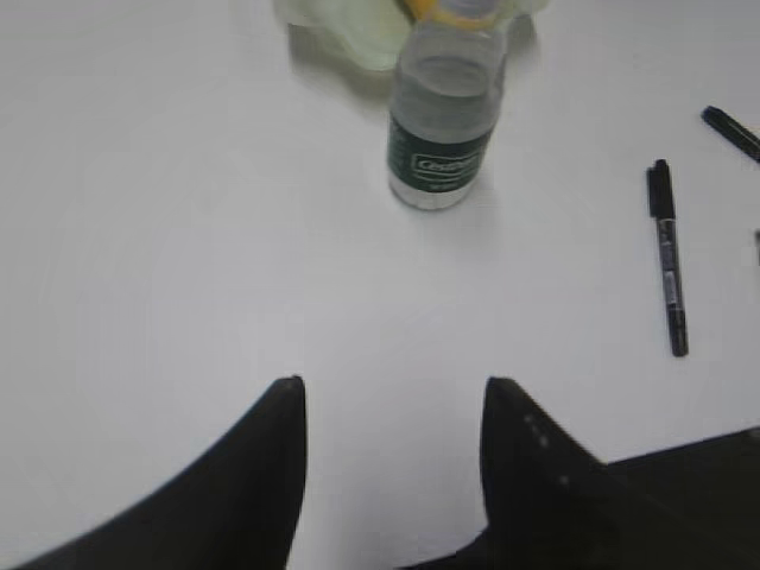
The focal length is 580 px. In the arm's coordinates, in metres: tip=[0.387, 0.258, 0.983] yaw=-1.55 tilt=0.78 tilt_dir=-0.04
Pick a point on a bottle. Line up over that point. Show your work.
Bottle: pixel (449, 68)
Going straight down, the gripper lands at: (359, 479)
Offset right in the image ~ 0.036 m
Offset up in the image ~ 0.180 m
Image right, in the arm's axes = (cos(yaw), sin(yaw)) = (cos(-1.55), sin(-1.55)) = (0.021, -1.000)
Image up, in the arm's axes = (-sin(yaw), cos(yaw)) = (1.000, 0.021)
Move = offset right * image right + offset up * image up = 0.036 * (0.021, -1.000) + 0.180 * (1.000, 0.021) = (0.181, -0.032) m
Target = tip + move = (0.387, 0.258) + (0.181, -0.032) = (0.568, 0.226) m
Length of the move = sqrt(0.181**2 + (-0.032)**2) = 0.184 m
Lined up before the move (within 0.02 m)? 0.184 >= 0.02, so no
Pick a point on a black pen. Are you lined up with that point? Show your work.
Black pen: pixel (660, 189)
Going straight down, the gripper lands at: (359, 479)
Offset right in the image ~ 0.199 m
Offset up in the image ~ 0.187 m
Image right, in the arm's axes = (cos(yaw), sin(yaw)) = (cos(-1.55), sin(-1.55)) = (0.021, -1.000)
Image up, in the arm's axes = (-sin(yaw), cos(yaw)) = (1.000, 0.021)
Move = offset right * image right + offset up * image up = 0.199 * (0.021, -1.000) + 0.187 * (1.000, 0.021) = (0.191, -0.195) m
Target = tip + move = (0.387, 0.258) + (0.191, -0.195) = (0.578, 0.063) m
Length of the move = sqrt(0.191**2 + (-0.195)**2) = 0.273 m
Lined up (within 0.02 m)? 0.273 >= 0.02, so no
